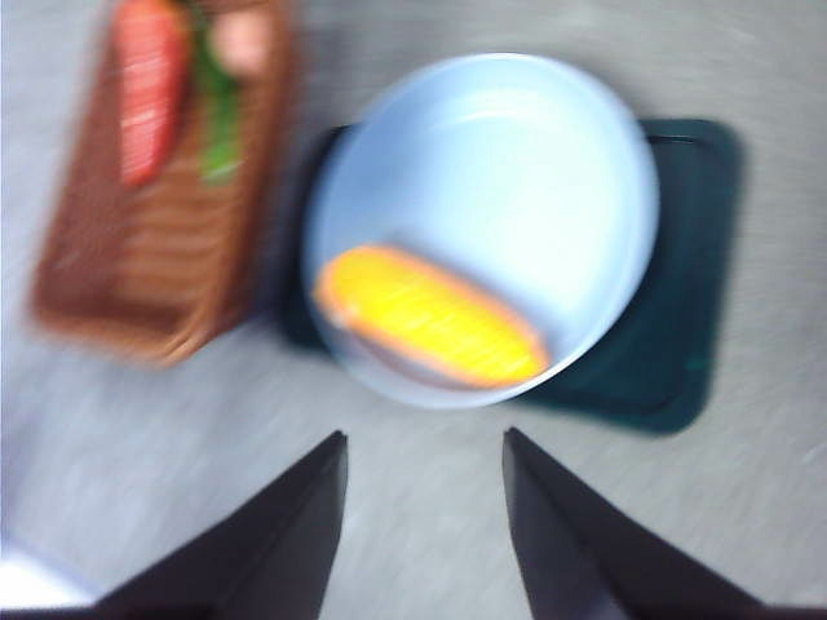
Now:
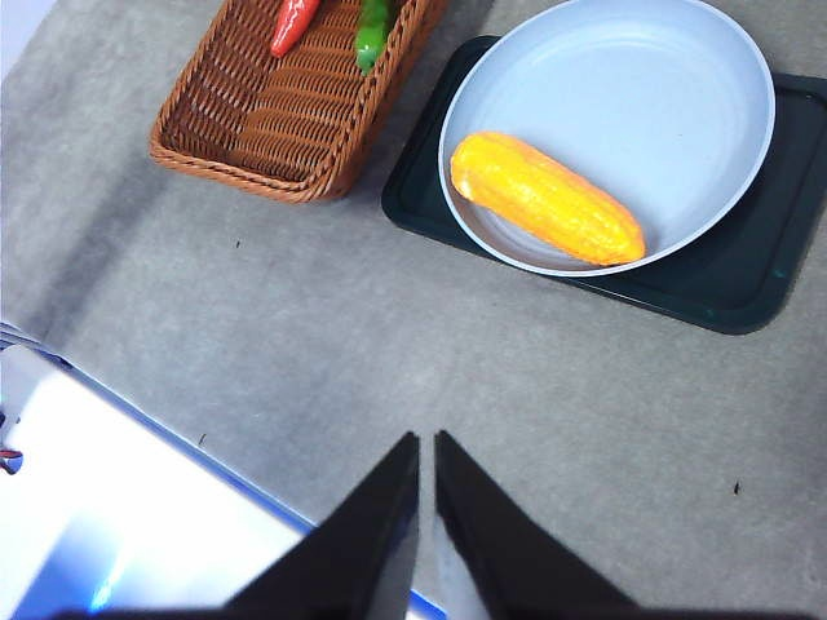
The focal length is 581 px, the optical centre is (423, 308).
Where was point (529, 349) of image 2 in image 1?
[451, 482]
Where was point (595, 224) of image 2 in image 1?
[482, 345]
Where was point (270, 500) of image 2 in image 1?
out of view
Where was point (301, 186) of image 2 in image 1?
[173, 346]
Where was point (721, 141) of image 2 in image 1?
[607, 213]
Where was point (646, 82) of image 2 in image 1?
[519, 154]
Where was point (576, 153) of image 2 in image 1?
[462, 246]
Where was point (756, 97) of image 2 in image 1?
[632, 161]
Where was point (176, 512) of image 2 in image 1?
out of view
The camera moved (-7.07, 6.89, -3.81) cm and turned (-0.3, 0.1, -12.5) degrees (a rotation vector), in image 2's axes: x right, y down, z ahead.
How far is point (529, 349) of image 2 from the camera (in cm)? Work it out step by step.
Same point in image 1: (451, 482)
Lens distortion: small
With the camera's turn undone = (451, 482) rotated by (0.3, -0.1, 12.5) degrees = (412, 481)
Disparity in y = 481 - 349 = 132 px
Pixels from centre = 481 - 308 = 173 px
Depth = (focal length × move down - pixels from centre × move ahead) / disparity = (581 × 6.89 - 173 × (-3.81)) / 132 = (4003.09 - (-659.13)) / 132 = 4662.22 / 132 = 35.3 cm
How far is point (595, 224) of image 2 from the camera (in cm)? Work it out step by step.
Same point in image 1: (482, 345)
Lens distortion: small
With the camera's turn undone = (482, 345) rotated by (0.3, -0.1, 12.5) degrees = (472, 354)
Disparity in y = 354 - 224 = 130 px
Pixels from centre = 354 - 308 = 46 px
Depth = (focal length × move down - pixels from centre × move ahead) / disparity = (581 × 6.89 - 46 × (-3.81)) / 130 = (4003.09 - (-175.26)) / 130 = 4178.35 / 130 = 32.1 cm
